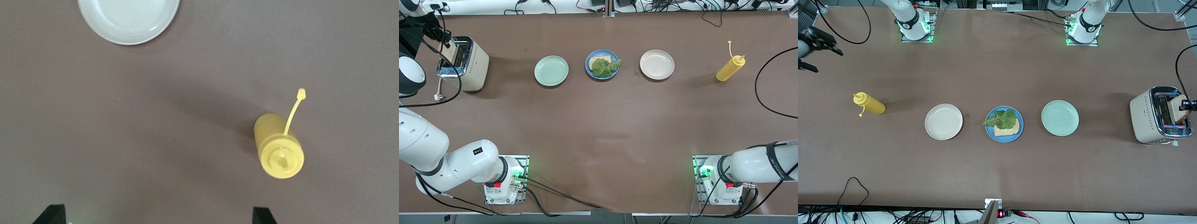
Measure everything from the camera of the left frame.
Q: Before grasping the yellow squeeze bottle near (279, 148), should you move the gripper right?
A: yes
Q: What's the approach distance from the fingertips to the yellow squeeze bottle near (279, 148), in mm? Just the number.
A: 287
